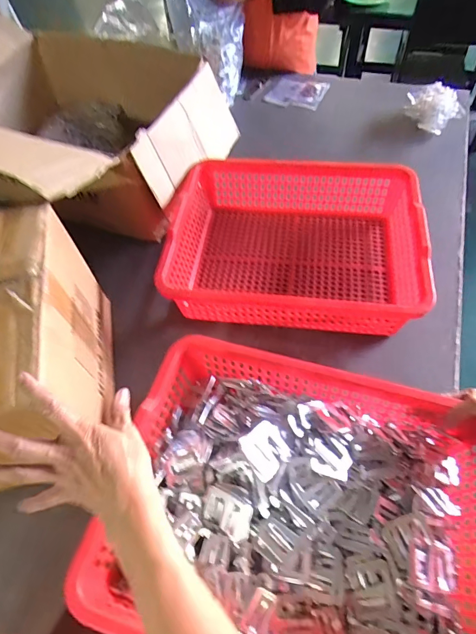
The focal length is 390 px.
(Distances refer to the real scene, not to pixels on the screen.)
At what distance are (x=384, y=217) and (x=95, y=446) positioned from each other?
80.5cm

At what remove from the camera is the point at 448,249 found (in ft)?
4.367

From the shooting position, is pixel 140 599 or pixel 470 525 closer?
pixel 140 599

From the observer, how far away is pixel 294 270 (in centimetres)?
84.9

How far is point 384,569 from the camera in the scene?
1.674ft

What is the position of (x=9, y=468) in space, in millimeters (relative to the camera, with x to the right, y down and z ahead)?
(-203, 135, 355)

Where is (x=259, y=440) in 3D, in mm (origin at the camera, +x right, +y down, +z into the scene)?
(30, 173, 556)

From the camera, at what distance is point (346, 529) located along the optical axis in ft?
1.744

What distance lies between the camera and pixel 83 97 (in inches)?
43.65

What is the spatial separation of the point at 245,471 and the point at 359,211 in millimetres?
646

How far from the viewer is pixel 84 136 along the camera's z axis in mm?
1001

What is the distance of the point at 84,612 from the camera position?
45.1cm

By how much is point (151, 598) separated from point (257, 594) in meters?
0.270

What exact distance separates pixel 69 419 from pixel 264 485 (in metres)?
0.299

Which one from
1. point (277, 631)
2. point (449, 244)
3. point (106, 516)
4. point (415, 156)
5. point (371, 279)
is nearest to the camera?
point (106, 516)

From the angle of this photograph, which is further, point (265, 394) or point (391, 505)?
point (265, 394)

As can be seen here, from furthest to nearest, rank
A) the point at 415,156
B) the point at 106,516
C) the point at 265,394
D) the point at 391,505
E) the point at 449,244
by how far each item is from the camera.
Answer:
the point at 449,244 > the point at 415,156 > the point at 265,394 > the point at 391,505 > the point at 106,516

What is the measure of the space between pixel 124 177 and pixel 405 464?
0.682 meters

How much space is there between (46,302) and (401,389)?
1.640ft

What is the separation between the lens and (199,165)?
2.832ft

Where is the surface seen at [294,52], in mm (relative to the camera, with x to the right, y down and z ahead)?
(183, -855, 1252)

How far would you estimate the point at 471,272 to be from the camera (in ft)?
5.504

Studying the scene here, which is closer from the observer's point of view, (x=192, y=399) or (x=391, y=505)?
(x=391, y=505)
